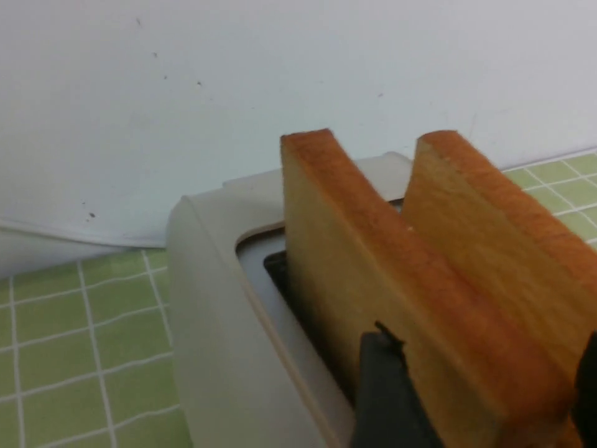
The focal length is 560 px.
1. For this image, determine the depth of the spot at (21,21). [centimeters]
33.6 cm
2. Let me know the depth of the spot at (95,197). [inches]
16.9 in
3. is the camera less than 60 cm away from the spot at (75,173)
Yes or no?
yes
